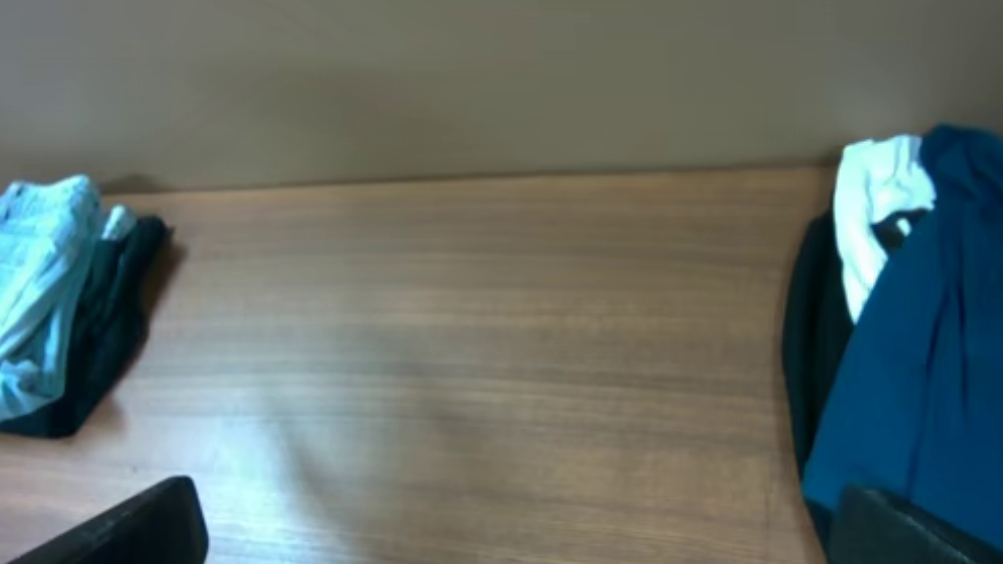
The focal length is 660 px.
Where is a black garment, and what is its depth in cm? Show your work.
Location: (108, 328)
Edge pixels: (40, 435), (159, 221)
Span in the image = √((159 - 40)² + (435 - 221)²) = 245 px
Real span ≈ 24.8 cm
Depth = focal length · real span / span in the image = 660 · 24.8 / 245 = 66.8 cm
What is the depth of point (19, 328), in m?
0.627
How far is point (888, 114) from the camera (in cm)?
56.8
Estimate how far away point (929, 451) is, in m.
0.455
